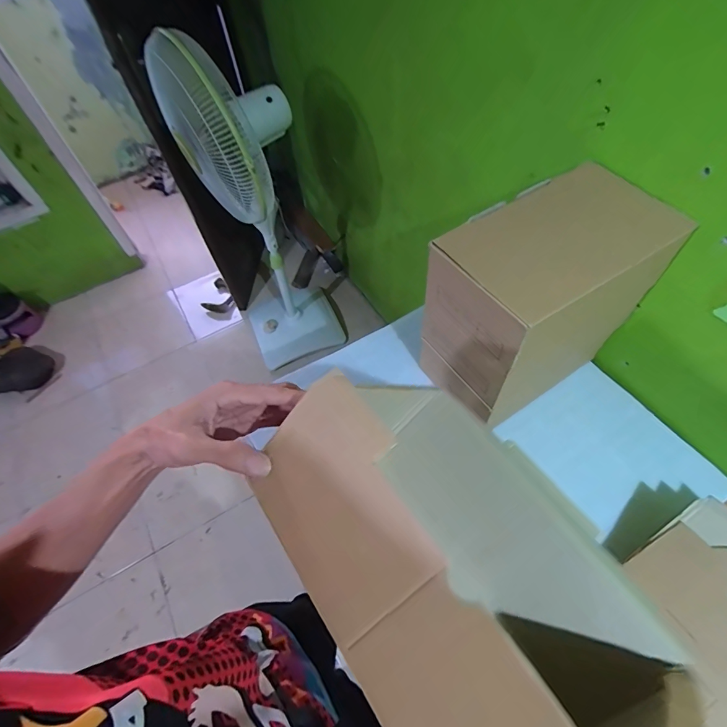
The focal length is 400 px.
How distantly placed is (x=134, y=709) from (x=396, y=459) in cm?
36.1

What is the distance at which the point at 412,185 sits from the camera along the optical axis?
45.95 inches

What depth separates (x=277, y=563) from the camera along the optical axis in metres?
1.461

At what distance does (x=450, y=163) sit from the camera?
1067mm

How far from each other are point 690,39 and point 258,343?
5.671ft

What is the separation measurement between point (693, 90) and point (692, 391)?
455mm

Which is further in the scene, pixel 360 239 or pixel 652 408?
pixel 360 239

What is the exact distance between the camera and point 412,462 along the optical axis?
0.545 metres

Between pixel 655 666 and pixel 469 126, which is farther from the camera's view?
pixel 469 126

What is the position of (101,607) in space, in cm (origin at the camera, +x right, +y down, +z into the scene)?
(-88.1, 82.1, 135.3)

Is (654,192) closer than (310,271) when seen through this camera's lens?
Yes

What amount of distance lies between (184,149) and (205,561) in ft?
4.372

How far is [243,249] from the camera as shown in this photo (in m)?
1.671

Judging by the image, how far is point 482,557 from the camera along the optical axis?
0.523 m

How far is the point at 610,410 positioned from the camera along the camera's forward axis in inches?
31.41

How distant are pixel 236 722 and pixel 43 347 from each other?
2393mm

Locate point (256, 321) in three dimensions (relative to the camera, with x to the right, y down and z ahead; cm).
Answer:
(-52.2, -20.7, 196.9)

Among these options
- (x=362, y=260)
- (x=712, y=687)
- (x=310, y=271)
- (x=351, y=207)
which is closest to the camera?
(x=712, y=687)

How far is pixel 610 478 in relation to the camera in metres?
0.718

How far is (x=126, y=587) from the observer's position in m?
1.383

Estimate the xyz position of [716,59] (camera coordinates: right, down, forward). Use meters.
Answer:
(0.423, -0.365, 0.483)

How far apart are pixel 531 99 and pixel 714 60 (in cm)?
47.1

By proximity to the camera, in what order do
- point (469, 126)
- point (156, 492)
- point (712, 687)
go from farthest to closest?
point (156, 492), point (469, 126), point (712, 687)
